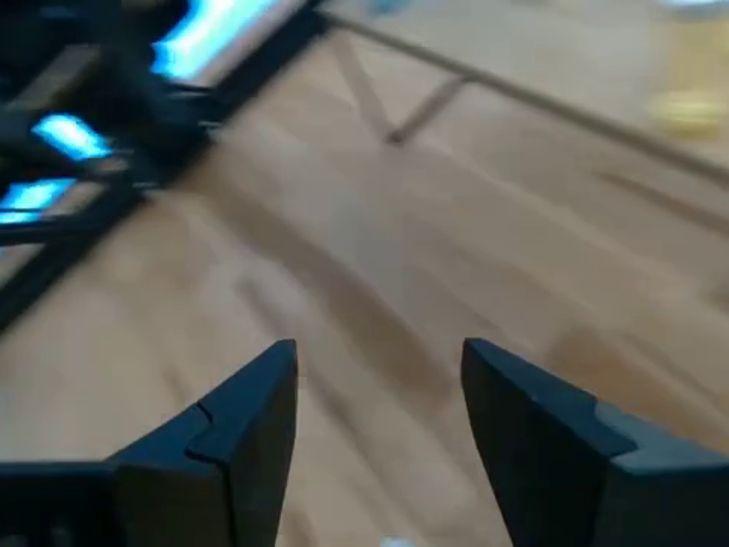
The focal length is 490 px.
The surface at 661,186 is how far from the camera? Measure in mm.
About 353 mm.
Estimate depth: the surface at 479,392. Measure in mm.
About 96 mm.
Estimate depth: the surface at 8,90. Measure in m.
About 0.238 m.
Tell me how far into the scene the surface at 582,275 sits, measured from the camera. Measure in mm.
About 342 mm.
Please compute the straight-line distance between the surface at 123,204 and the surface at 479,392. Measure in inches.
About 23.5 in.
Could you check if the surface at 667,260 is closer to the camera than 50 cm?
Yep.
